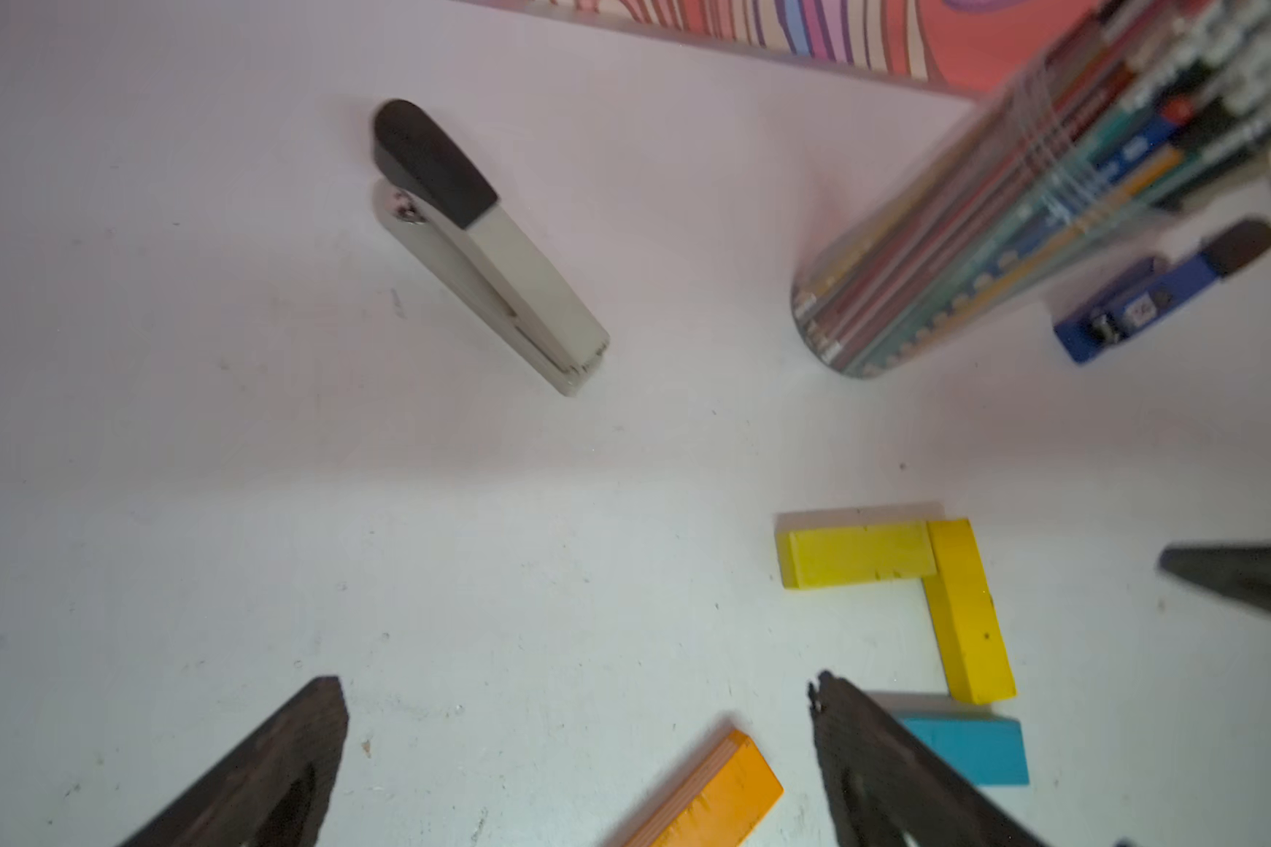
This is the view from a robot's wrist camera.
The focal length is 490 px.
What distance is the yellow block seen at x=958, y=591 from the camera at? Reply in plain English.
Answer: Measured from the camera, the yellow block seen at x=958, y=591 is 269 mm away.
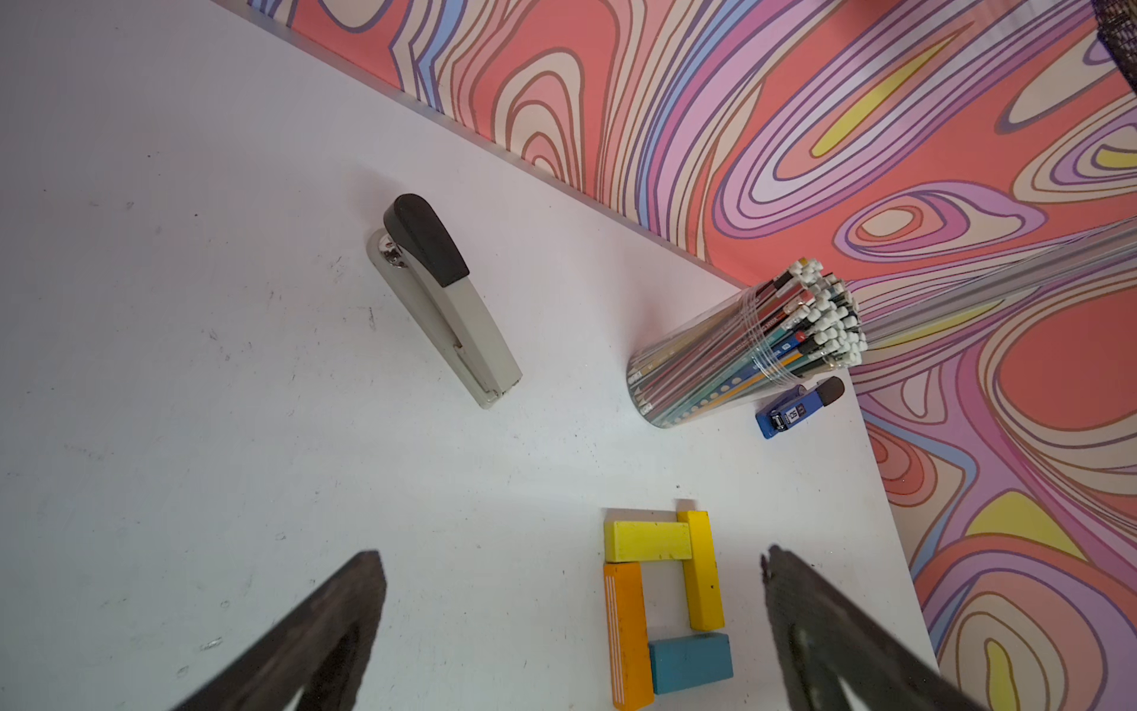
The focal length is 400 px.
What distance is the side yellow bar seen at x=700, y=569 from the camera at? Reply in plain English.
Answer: Measured from the camera, the side yellow bar seen at x=700, y=569 is 354 mm away.
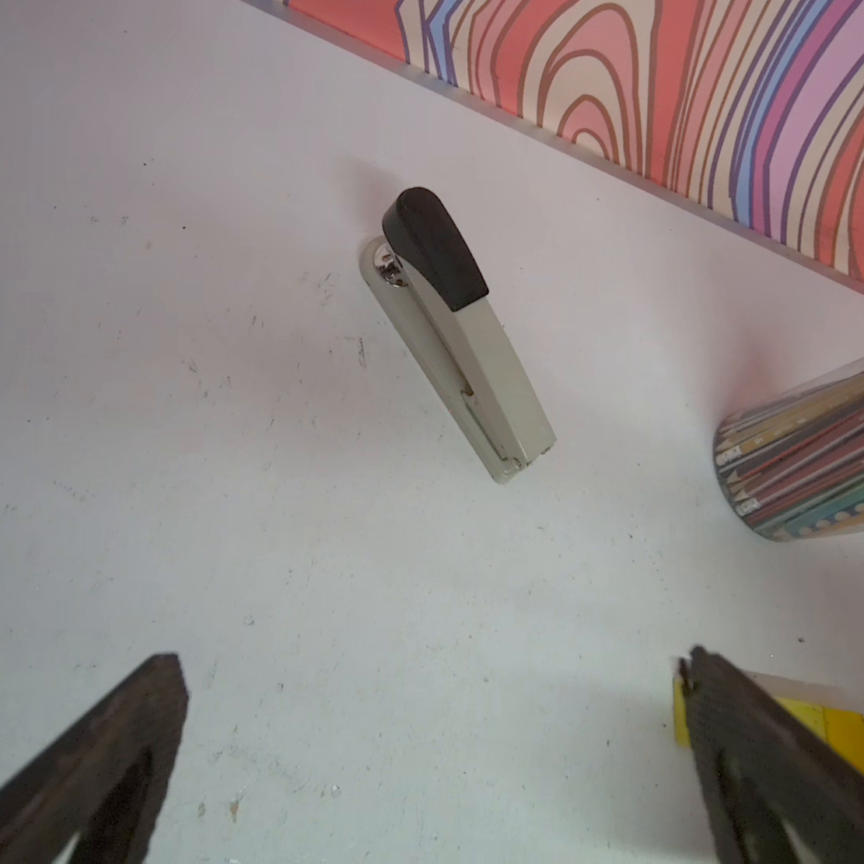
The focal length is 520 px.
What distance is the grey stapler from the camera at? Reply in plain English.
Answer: Measured from the camera, the grey stapler is 262 mm away.
